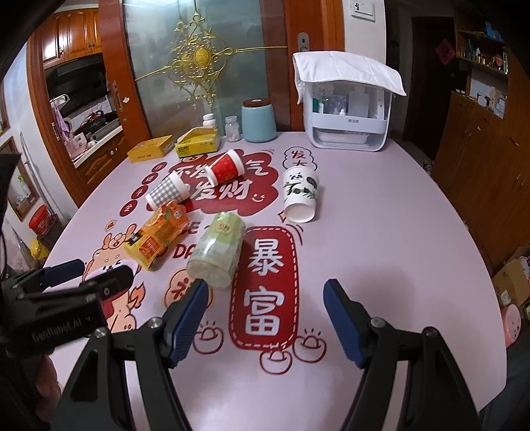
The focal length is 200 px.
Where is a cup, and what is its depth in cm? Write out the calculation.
Pixel: (298, 180)
Opposite edges: (300, 166), (300, 222)
Span in pixels = 222 - 166 = 56 px
Actual span ≈ 10.3 cm
Depth = focal length × actual span / span in pixels = 200 × 10.3 / 56 = 36.8 cm
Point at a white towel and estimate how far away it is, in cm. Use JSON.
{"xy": [313, 66], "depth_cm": 37.0}
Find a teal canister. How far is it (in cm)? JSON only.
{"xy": [258, 124], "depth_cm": 56.6}
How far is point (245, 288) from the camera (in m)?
0.279
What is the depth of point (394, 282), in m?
0.258
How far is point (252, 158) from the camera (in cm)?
54.0
